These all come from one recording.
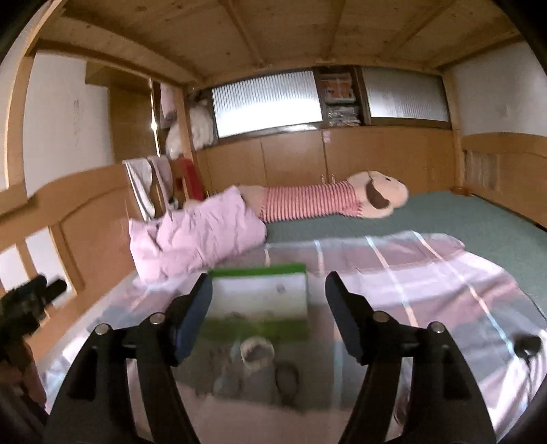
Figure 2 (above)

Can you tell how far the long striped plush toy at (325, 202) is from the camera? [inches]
Somewhere near 41.7 inches.
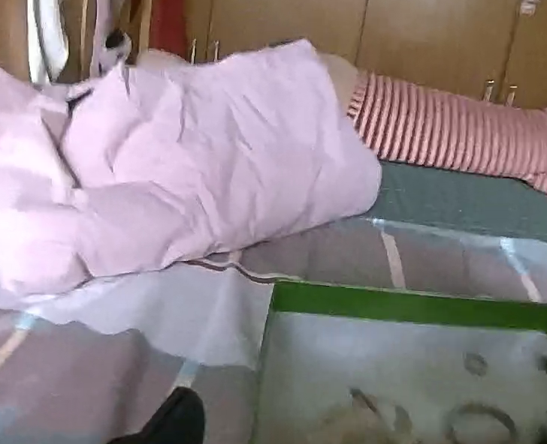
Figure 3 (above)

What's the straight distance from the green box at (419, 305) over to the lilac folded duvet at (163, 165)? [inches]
Around 12.8 inches, point to point.
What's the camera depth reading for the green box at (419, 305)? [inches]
I'd estimate 15.5 inches.
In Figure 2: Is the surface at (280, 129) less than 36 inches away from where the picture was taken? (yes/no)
no
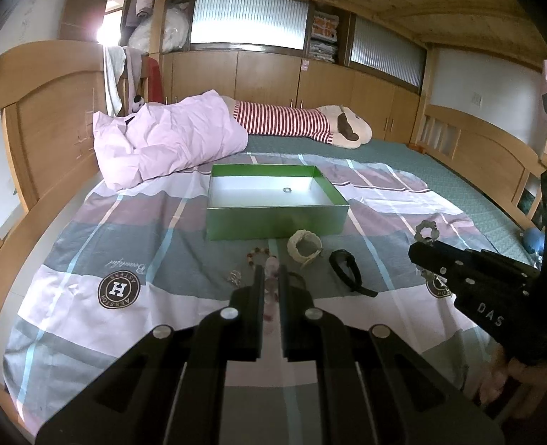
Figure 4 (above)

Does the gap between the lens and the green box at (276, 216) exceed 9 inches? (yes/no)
yes
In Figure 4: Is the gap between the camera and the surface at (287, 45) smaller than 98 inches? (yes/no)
yes
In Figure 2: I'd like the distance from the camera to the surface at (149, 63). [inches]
It's roughly 26.9 inches from the lens.
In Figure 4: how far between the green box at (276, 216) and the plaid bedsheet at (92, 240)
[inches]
15.4 inches or so.
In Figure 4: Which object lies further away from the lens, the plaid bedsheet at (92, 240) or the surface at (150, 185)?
My answer is the surface at (150, 185).
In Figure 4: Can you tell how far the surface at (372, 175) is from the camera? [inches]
30.3 inches from the camera.
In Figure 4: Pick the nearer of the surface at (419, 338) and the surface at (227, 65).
Pretty sure it's the surface at (419, 338).
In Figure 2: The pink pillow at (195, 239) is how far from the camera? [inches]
About 28.8 inches from the camera.
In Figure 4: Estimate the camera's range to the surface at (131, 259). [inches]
About 12.8 inches.
